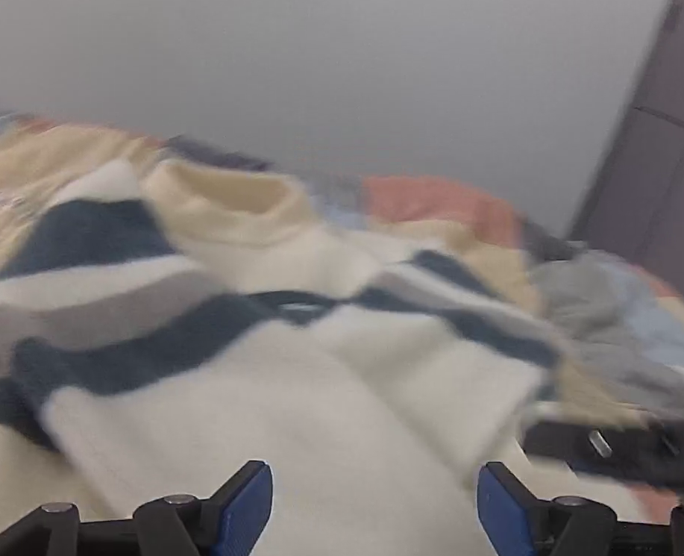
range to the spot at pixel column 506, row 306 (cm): 46.9
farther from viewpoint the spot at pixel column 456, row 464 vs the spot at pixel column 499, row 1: spot at pixel column 499, row 1
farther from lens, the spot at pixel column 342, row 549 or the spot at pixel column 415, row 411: spot at pixel column 415, row 411
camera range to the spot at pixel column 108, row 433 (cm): 24.2
